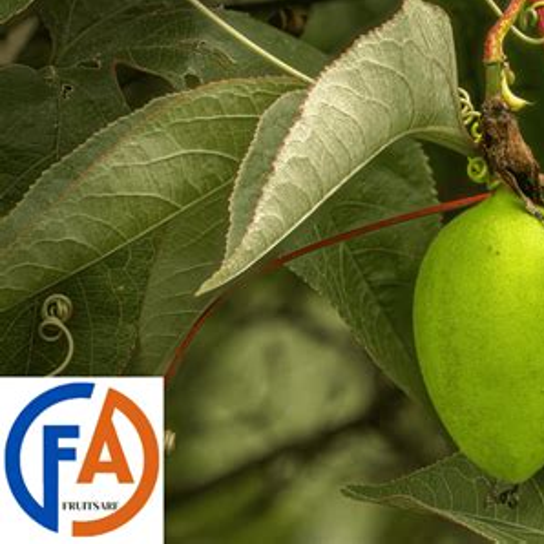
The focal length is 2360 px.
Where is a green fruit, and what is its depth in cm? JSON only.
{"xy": [506, 333], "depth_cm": 44.1}
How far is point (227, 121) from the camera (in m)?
0.452
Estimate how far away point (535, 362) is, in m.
0.443
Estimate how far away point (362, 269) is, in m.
0.528
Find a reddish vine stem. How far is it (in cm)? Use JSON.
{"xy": [344, 238], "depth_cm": 50.7}
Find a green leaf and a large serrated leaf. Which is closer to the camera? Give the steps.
Green leaf: pixel (356, 260), depth ≈ 52.8 cm
Large serrated leaf: pixel (351, 126), depth ≈ 41.8 cm
Depths: 41.8 < 52.8
Answer: large serrated leaf
